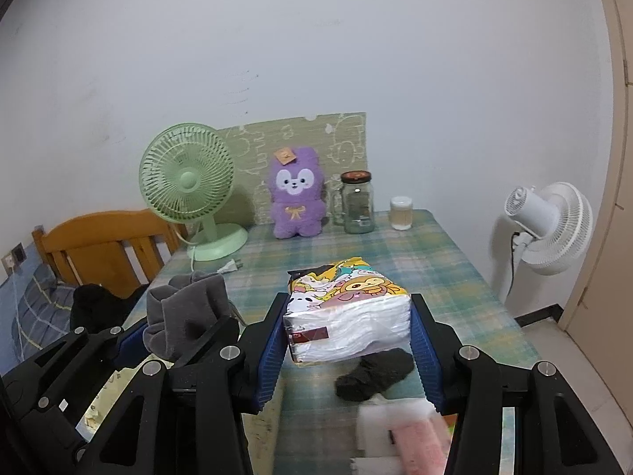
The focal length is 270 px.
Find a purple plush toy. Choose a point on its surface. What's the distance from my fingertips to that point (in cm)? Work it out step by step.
Where the fingertips would meet: at (351, 306), depth ≈ 12.9 cm
Purple plush toy: at (295, 197), depth ≈ 63.2 cm
Ahead = object depth - fingertip depth = 63.2 - 12.9 = 50.3 cm
Right of the fingertips ≈ -12.5 cm
Down from the fingertips ≈ -11.7 cm
Total distance = sqrt(ahead^2 + right^2 + down^2) = sqrt(50.3^2 + (-12.5)^2 + (-11.7)^2) = 53.1 cm
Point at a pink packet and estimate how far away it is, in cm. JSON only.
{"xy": [421, 451], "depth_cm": 18.9}
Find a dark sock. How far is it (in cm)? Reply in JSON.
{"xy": [372, 373], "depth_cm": 27.7}
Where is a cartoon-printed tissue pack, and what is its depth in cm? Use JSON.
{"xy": [346, 312], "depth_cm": 10.2}
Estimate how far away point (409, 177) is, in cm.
74.2
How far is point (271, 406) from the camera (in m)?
0.232
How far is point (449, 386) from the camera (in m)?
0.066
